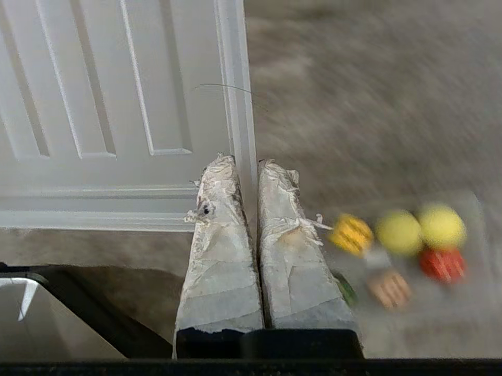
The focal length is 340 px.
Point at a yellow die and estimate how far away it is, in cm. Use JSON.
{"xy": [351, 234], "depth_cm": 54.6}
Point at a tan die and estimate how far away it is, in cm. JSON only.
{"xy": [388, 288], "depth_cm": 54.3}
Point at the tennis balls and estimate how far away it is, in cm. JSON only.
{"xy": [415, 227], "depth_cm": 54.1}
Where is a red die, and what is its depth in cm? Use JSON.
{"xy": [442, 264], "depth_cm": 54.0}
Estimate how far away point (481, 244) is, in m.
0.588
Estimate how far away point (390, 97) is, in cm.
61.0
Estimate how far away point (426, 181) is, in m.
0.598
